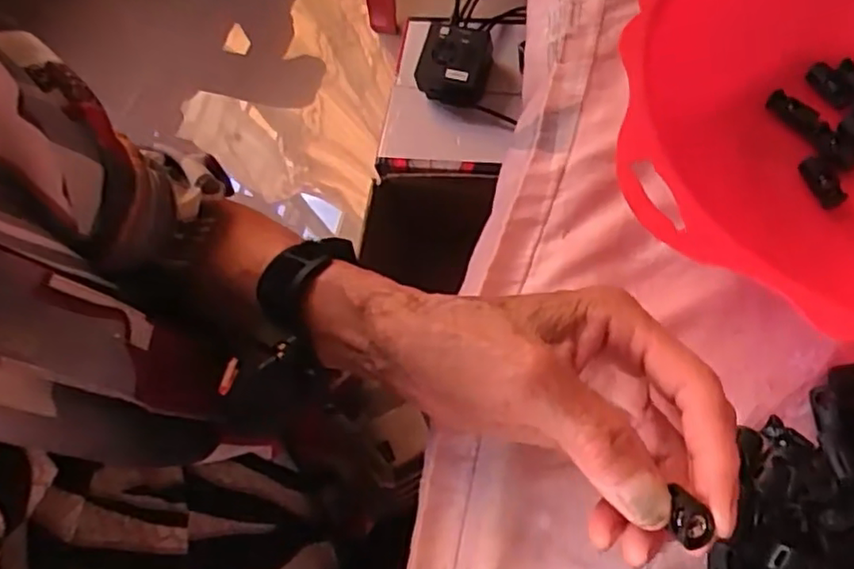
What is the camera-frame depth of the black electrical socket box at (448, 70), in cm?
74.5
